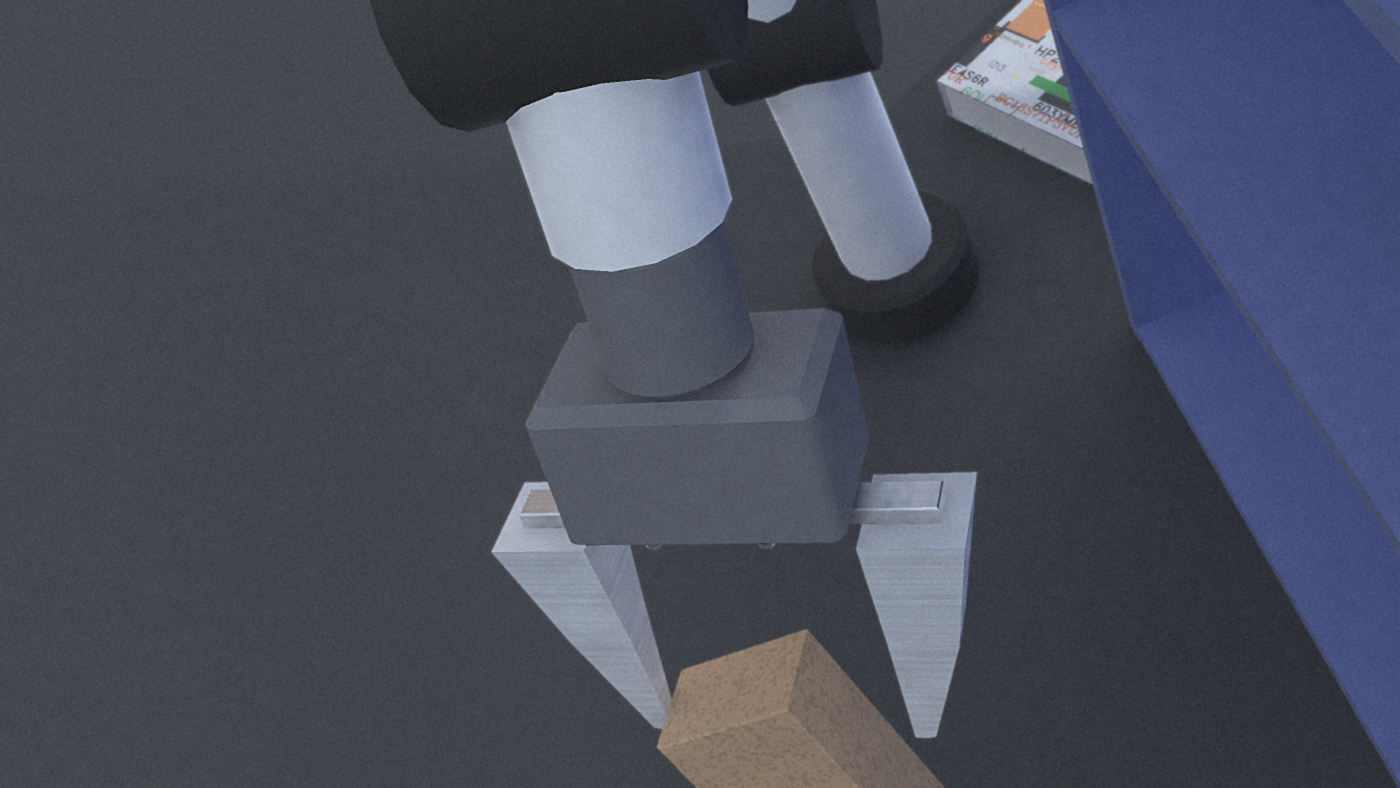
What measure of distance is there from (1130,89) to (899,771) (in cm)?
25.8

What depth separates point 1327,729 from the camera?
24.70 inches

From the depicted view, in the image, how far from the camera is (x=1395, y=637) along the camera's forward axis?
629 mm

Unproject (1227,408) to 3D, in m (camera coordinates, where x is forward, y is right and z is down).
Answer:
(0.718, 0.240, 0.007)

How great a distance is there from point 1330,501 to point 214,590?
0.599 meters

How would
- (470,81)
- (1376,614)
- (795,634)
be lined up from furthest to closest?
(1376,614)
(795,634)
(470,81)

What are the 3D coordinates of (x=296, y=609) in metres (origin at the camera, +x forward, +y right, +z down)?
(0.873, -0.223, 0.119)

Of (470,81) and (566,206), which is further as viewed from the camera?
(566,206)

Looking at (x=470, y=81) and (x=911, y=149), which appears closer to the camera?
(x=470, y=81)

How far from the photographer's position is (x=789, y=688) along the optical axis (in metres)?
0.496

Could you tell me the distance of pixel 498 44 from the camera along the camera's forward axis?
13.64 inches

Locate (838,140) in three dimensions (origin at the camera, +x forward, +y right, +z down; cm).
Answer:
(73.2, 6.4, -11.8)

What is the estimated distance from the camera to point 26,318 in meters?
1.140

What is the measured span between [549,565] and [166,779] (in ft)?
1.500

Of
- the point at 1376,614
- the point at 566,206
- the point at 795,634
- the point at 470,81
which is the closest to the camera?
the point at 470,81

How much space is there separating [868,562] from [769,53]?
1.015 feet

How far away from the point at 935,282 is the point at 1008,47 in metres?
0.171

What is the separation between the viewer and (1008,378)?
78.5 centimetres

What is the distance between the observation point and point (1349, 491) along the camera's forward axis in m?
0.672

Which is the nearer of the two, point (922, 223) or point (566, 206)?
point (566, 206)

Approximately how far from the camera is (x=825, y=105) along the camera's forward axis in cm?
71.5

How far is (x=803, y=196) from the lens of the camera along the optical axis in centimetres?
91.5

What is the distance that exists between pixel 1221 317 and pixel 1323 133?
228 mm
